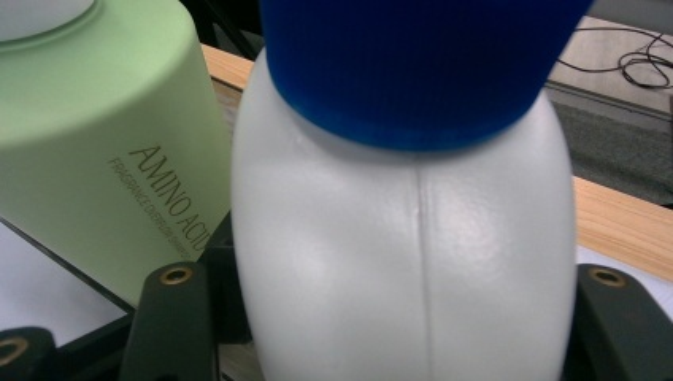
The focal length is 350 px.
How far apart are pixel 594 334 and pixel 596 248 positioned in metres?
0.281

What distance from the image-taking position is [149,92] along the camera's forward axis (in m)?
0.087

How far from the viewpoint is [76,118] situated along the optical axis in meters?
0.079

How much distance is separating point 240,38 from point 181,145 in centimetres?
145.7

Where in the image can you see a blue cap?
(419,89)

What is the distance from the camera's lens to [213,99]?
11.7 cm

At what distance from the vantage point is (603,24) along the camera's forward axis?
5.478 ft

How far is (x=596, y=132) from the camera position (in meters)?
1.240

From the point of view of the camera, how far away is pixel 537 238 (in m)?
0.064

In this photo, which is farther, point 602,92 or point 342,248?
point 602,92

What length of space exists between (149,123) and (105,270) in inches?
2.63

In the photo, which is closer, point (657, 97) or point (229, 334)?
point (229, 334)

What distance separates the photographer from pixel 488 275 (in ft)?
0.196

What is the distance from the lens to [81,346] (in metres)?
0.069

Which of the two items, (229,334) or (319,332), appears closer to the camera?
(319,332)

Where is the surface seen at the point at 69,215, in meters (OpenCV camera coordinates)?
(-0.074, 0.007, 0.095)

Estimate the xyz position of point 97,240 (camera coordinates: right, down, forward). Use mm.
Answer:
(-74, 16, 107)

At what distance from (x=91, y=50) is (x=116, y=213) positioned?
45 millimetres
